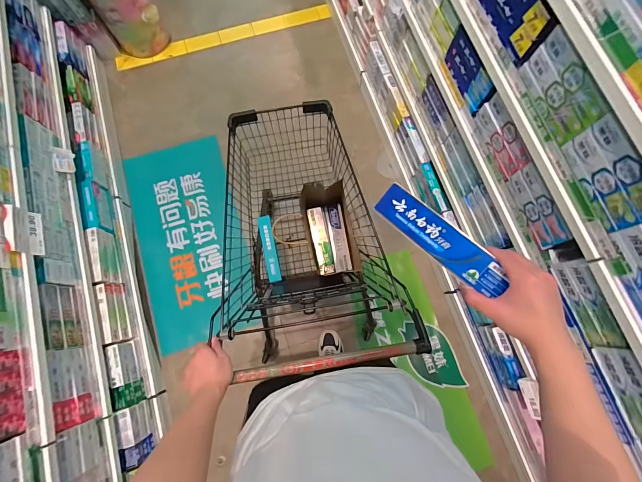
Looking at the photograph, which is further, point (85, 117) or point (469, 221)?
point (85, 117)

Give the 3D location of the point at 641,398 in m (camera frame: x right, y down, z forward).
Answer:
(0.763, 0.375, 0.770)

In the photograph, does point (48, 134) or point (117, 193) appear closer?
point (48, 134)

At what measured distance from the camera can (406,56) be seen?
4.466ft

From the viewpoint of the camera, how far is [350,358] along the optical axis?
666 millimetres

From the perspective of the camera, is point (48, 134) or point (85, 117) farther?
point (85, 117)

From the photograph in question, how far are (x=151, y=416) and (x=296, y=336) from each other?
64.6 cm

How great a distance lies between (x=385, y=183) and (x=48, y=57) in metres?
1.673

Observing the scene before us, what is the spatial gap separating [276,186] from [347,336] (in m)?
0.741

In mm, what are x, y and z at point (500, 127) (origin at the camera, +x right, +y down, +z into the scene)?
(524, -331, 946)

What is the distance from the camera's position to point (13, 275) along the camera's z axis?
91.4 centimetres

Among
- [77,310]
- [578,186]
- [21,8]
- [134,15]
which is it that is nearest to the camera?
[578,186]

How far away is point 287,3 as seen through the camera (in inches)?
84.17

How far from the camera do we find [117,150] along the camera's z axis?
1.658 metres

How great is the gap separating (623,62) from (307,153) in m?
0.873

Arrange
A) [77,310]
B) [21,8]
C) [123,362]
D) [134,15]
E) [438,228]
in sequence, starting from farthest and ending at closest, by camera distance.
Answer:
[134,15]
[21,8]
[123,362]
[77,310]
[438,228]

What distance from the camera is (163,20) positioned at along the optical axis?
205.0cm

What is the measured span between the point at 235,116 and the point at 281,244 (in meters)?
0.452

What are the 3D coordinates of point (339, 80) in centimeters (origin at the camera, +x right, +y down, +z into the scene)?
(10.8, -93.7, 188.7)

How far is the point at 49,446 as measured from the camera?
85.6cm

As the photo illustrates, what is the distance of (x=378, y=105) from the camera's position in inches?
64.27

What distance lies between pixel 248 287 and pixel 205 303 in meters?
0.594

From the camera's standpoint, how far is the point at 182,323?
1492mm
